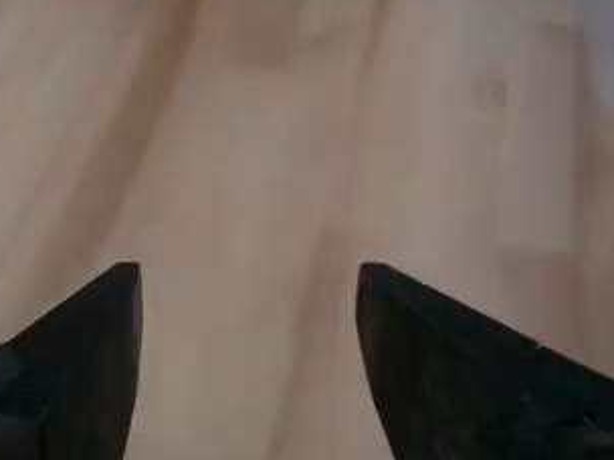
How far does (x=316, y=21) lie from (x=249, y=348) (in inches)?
9.58

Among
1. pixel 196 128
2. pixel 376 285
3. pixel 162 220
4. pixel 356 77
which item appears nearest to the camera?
pixel 376 285

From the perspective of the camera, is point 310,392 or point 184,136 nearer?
point 310,392

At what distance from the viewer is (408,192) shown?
392mm

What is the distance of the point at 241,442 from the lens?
12.06 inches

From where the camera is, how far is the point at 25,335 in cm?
7.4

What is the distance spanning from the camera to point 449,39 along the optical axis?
462 mm

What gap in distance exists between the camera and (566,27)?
48.3 cm

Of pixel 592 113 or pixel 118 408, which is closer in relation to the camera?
pixel 118 408

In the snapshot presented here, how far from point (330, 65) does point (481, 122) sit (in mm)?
102

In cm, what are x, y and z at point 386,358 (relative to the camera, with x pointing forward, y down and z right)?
(9.8, 1.8, 1.1)

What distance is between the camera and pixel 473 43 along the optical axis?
0.462m

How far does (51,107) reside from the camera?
0.387 metres

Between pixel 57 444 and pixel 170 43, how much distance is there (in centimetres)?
40.1

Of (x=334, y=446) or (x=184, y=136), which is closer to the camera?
(x=334, y=446)

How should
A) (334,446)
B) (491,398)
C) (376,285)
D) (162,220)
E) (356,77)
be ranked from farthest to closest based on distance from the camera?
(356,77), (162,220), (334,446), (376,285), (491,398)

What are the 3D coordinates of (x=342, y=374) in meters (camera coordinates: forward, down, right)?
(0.331, 0.070, 0.016)

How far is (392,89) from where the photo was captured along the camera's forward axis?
431 millimetres

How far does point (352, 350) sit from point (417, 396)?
0.252m

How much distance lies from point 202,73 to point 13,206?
14.9 centimetres

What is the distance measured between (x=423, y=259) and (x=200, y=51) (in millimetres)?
197

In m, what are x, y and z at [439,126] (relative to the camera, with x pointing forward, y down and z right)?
(0.420, -0.065, 0.080)

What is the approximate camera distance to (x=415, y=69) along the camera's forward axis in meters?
0.443
